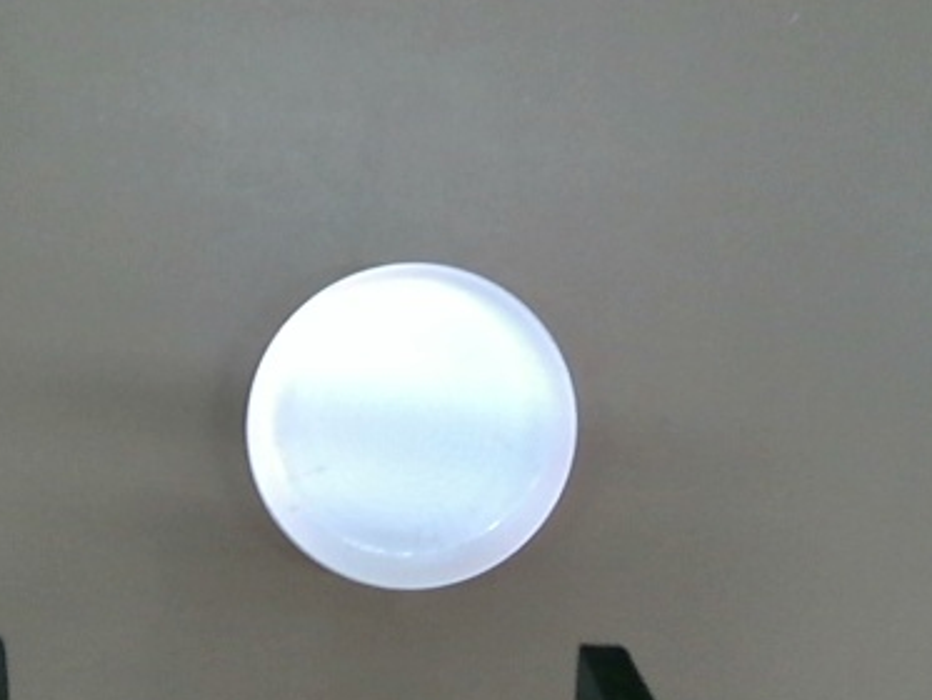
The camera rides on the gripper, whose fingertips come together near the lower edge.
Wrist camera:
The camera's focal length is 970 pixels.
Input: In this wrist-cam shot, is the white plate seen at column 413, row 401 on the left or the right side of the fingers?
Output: right
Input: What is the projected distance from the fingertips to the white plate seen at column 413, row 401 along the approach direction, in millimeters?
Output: around 389mm
